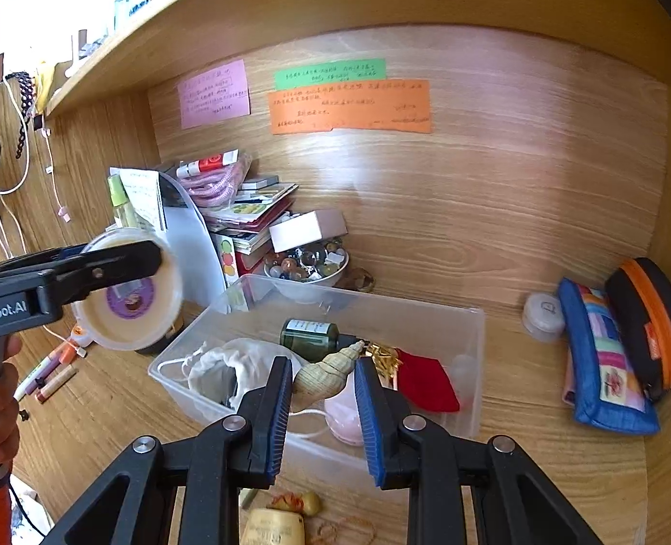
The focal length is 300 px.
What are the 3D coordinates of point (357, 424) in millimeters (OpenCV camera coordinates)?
(18, 117, 208)

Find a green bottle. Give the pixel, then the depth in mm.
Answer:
[310, 335], 284 mm

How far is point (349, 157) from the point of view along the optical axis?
35.5cm

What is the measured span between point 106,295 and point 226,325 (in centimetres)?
18.3

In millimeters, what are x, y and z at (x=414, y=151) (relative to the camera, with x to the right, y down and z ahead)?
(93, -141, 319)

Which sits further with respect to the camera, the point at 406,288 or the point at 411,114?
the point at 406,288

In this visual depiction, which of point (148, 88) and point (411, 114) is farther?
point (148, 88)

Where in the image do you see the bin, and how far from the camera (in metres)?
[421, 311], 0.262 metres

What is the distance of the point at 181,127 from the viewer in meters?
0.416

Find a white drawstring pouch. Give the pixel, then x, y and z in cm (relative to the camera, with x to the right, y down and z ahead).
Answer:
[237, 364], at (-7.2, 6.8, 20.4)

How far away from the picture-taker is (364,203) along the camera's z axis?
1.241ft

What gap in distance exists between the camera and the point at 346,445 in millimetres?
221

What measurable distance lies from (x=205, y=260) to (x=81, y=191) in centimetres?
25.8

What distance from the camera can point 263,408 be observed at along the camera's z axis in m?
0.082

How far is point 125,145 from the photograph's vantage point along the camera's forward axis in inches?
15.22

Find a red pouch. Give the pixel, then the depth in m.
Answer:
(426, 382), 0.236 m

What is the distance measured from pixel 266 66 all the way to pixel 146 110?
10.55 inches

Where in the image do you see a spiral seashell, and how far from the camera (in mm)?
[327,370], 117 mm

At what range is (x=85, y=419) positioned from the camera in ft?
0.742

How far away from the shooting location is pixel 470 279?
0.365 metres

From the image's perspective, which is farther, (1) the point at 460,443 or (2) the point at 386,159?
(2) the point at 386,159

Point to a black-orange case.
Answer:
[647,320]

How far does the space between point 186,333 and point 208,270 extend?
0.450ft
